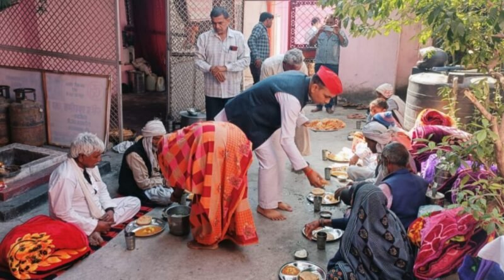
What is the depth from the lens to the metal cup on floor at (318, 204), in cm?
464.8
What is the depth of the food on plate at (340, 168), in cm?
591.8
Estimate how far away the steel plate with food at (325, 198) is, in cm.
493.4
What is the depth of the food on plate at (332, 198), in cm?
494.9
